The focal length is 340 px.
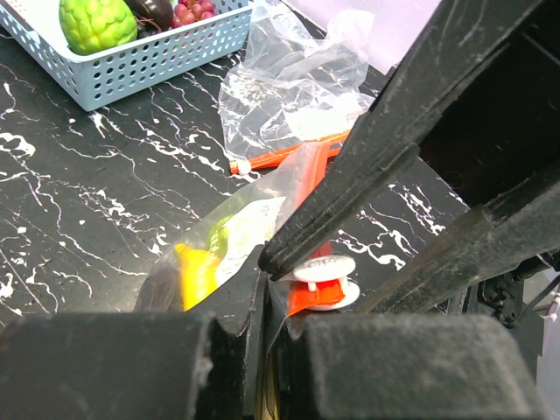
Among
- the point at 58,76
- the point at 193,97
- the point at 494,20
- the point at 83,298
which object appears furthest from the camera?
the point at 193,97

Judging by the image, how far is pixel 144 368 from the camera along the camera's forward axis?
0.099 feet

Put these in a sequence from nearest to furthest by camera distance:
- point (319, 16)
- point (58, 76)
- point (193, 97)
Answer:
1. point (58, 76)
2. point (193, 97)
3. point (319, 16)

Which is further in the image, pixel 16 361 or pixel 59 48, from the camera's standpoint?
pixel 59 48

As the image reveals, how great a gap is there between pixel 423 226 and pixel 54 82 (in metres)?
0.514

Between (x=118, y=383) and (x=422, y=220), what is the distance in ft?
1.746

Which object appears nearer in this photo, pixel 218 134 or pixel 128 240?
pixel 128 240

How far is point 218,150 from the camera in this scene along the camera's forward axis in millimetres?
430

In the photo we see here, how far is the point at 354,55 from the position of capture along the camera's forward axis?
0.462 metres

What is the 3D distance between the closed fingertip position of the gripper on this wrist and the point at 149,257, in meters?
0.226

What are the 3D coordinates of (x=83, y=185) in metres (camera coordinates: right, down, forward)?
(-0.194, -0.027, 0.347)

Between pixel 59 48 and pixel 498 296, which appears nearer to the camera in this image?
pixel 59 48

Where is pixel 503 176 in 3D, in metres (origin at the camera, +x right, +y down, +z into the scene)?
(0.075, -0.012, 0.110)

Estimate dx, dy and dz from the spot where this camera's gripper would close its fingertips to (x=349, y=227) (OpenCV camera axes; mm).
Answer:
(102, 1, 303)

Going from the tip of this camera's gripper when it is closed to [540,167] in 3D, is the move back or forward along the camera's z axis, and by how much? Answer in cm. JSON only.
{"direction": "back", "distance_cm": 4.8}

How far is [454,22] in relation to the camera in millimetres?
75

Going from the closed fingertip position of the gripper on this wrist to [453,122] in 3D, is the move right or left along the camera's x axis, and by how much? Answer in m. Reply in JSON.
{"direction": "right", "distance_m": 0.060}

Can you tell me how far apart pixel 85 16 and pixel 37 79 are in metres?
0.115

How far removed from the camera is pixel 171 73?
0.445 meters

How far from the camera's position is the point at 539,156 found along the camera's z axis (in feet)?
0.326

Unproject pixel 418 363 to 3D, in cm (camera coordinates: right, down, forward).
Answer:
(1.3, 1.4, 3.1)

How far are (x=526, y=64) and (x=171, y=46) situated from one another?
393 mm

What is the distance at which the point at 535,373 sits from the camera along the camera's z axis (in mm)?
450

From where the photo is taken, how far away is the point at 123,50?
0.343 meters

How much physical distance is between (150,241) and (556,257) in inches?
19.96

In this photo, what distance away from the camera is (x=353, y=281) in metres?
0.413

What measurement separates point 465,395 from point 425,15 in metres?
0.731
